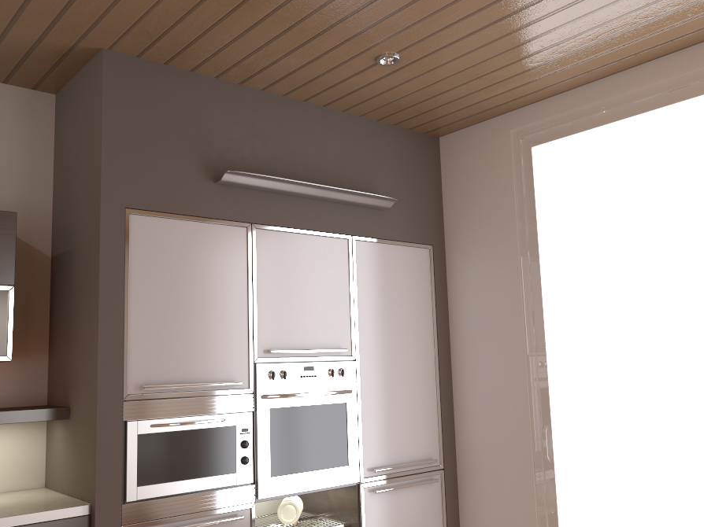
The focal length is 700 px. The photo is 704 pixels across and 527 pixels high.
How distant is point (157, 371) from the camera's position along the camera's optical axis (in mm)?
2800

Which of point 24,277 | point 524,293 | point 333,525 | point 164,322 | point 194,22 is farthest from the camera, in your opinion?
point 524,293

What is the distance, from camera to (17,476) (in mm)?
2954

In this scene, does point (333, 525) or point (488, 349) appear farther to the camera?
point (488, 349)

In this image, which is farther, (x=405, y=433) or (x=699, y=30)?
(x=405, y=433)

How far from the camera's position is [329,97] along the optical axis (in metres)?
3.44

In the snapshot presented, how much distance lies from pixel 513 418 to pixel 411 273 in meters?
0.93

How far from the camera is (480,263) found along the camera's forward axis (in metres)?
3.81

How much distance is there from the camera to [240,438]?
9.84ft

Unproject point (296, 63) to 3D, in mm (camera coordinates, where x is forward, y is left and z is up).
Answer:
(3036, 241, 871)

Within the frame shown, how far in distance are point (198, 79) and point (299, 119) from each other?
0.56 metres

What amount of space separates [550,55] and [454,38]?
0.48 m

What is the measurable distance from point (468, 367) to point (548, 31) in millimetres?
1816

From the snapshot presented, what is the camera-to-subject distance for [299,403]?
322 cm

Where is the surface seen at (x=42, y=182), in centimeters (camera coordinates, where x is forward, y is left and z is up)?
(318, 142, 37)

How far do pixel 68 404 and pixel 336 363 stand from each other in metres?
1.22

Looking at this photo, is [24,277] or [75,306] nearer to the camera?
[75,306]

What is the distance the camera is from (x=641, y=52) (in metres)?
3.06

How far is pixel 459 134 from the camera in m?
4.00

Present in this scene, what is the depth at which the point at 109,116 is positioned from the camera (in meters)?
2.81

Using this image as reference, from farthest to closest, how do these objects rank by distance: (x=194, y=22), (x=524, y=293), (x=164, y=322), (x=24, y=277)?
1. (x=524, y=293)
2. (x=24, y=277)
3. (x=164, y=322)
4. (x=194, y=22)

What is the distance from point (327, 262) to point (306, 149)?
0.57m

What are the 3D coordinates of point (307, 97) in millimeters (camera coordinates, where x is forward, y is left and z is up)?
(3422, 218, 816)
